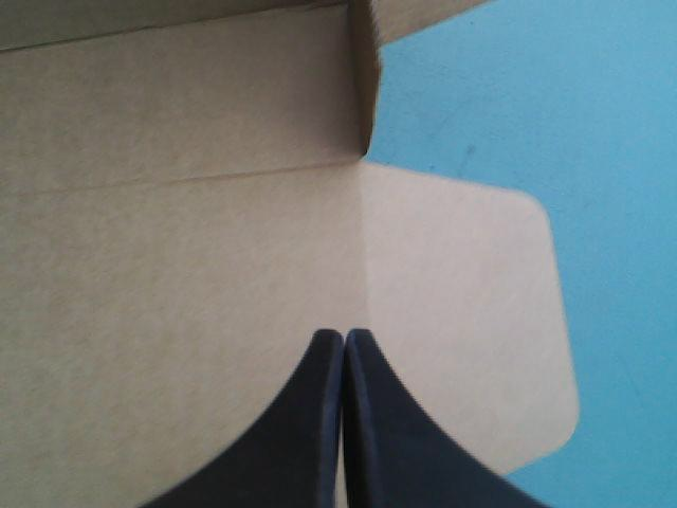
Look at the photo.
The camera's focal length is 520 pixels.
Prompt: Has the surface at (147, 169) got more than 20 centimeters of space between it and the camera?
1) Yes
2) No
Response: 1) Yes

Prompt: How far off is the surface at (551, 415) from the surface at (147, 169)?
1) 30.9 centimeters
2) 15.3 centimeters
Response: 1) 30.9 centimeters

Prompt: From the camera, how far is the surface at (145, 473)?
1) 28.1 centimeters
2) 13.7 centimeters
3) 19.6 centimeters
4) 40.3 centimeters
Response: 1) 28.1 centimeters

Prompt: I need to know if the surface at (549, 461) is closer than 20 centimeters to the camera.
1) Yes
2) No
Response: 2) No

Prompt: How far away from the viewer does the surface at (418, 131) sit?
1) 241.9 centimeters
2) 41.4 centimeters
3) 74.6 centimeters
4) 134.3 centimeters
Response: 2) 41.4 centimeters

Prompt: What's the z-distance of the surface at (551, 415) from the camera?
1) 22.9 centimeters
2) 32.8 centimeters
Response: 2) 32.8 centimeters

